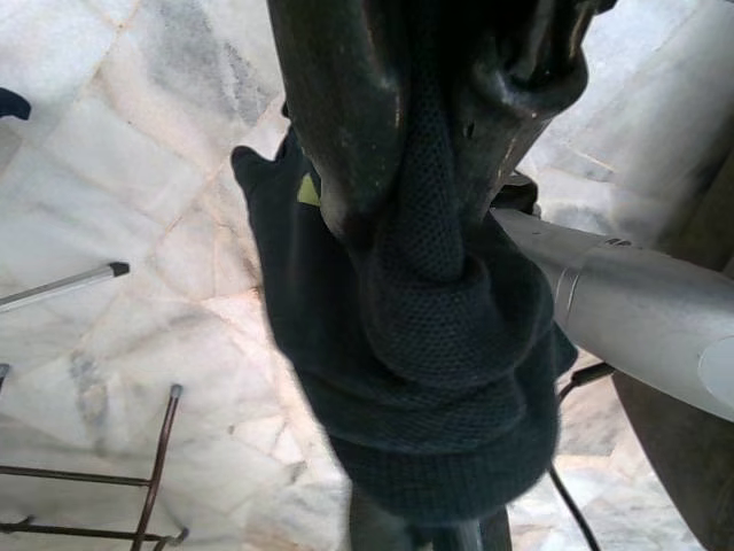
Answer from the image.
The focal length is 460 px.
**I want the depth gap: how far behind the point at (664, 204) is the point at (298, 484)?**
424 millimetres

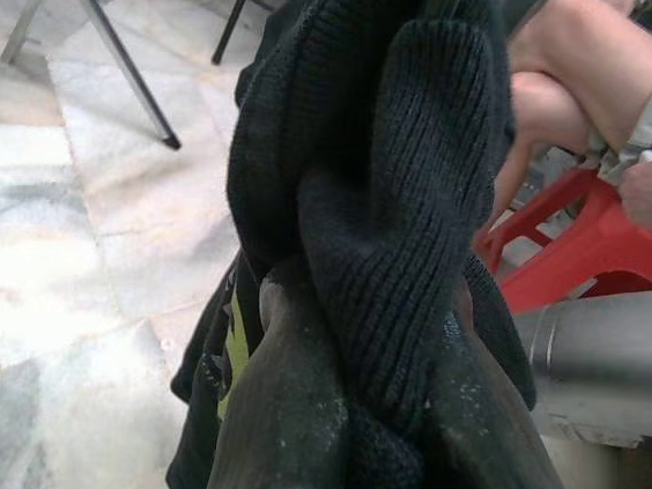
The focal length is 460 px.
**I want the depth gap: how far behind the point at (131, 288) is the point at (169, 43)?**
414 millimetres

